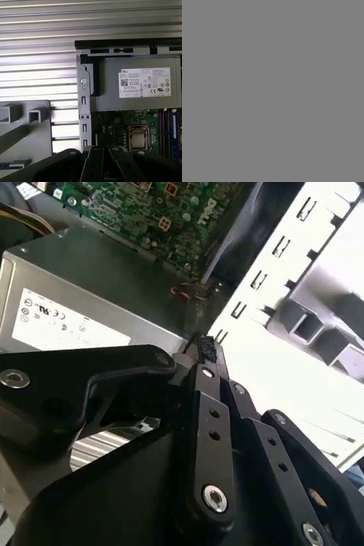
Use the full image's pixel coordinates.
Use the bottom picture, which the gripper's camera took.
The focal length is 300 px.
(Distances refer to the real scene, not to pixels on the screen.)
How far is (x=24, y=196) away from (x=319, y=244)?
0.314 metres

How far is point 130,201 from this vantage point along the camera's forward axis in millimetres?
301

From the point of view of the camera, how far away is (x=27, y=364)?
3.06 inches

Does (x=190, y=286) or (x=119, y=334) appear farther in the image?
(x=190, y=286)

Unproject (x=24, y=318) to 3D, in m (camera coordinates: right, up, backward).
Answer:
(-0.113, 0.033, -0.218)

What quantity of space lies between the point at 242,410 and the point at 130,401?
4.0 cm

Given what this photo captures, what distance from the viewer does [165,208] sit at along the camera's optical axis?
303 mm

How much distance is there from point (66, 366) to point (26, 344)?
0.169 m

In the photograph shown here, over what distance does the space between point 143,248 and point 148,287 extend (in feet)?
0.277

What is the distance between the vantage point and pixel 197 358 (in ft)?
0.454

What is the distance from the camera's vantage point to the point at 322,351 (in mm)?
374

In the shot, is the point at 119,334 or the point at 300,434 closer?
the point at 300,434

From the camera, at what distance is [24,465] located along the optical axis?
0.215ft

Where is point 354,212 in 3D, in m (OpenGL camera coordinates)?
(0.179, 0.157, -0.301)

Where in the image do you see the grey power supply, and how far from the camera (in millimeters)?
(89, 296), 207 millimeters

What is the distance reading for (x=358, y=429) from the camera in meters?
0.466

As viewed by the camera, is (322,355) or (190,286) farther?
(322,355)

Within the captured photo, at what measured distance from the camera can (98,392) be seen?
0.089 m
